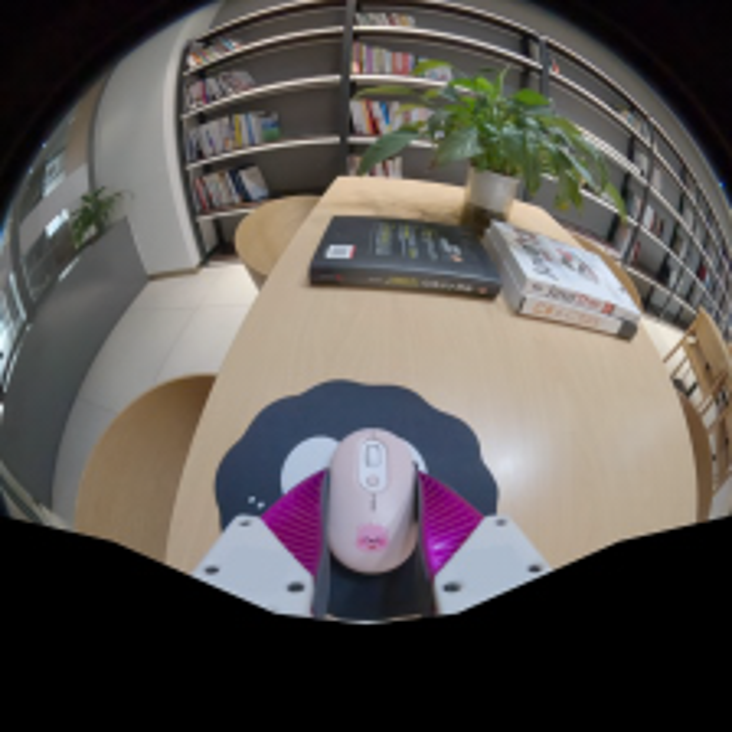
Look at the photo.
Q1. What's the depth to the spot at pixel <534, 165>? Don't use digits.
A1. twenty-seven centimetres

Q2. The spot at pixel <557, 220>: how much farther than the spot at pixel <531, 341>? Don't use digits.
A2. one hundred twenty-four centimetres

Q3. What's the 3D distance the spot at pixel <557, 220> to the spot at pixel <403, 566>? Don't use digits.
A3. two hundred twenty-nine centimetres

Q4. The spot at pixel <573, 308> is how far from the camera? Don't use digits.
A4. thirty-one centimetres

